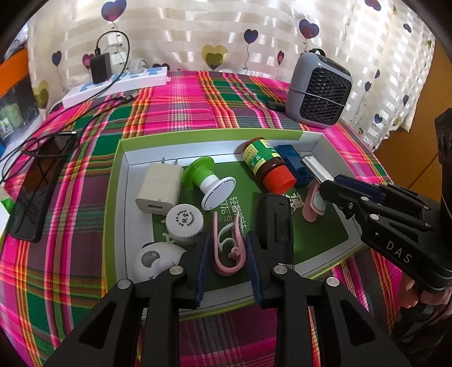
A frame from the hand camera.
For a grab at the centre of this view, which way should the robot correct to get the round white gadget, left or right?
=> left
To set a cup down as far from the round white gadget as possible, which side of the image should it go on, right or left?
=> right
